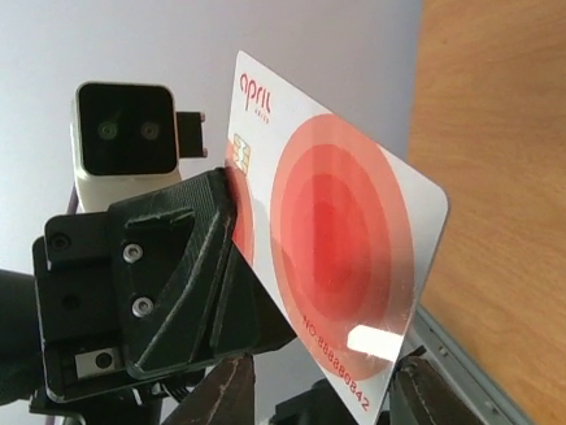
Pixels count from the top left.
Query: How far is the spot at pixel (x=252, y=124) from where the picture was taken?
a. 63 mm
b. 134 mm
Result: b
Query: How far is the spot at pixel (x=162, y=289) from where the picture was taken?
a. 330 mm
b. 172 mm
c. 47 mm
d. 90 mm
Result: b
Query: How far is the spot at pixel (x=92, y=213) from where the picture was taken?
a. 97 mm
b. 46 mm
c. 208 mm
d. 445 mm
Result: c
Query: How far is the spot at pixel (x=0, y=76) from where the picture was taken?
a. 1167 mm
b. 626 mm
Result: b
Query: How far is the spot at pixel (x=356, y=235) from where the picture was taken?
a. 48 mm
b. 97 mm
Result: b
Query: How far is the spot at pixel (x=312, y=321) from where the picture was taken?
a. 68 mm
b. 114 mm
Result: b
